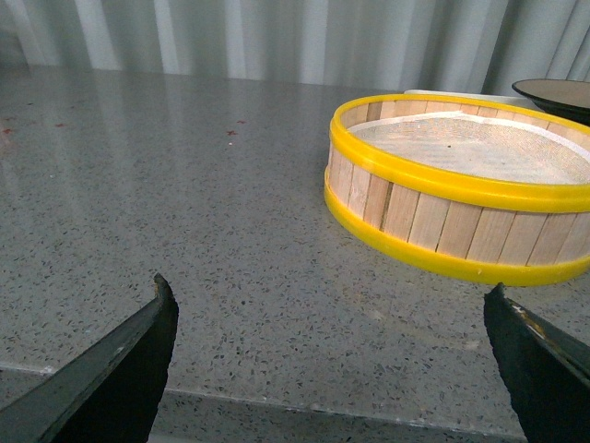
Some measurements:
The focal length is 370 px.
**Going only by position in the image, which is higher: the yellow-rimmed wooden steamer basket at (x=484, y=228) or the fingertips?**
In the image, the yellow-rimmed wooden steamer basket at (x=484, y=228) appears higher than the fingertips.

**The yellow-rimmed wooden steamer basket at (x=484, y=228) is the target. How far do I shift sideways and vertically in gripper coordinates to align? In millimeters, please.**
Move the gripper 101 millimeters to the right and 37 millimeters down.

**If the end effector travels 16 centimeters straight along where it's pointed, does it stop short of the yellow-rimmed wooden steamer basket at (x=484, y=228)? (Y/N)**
N

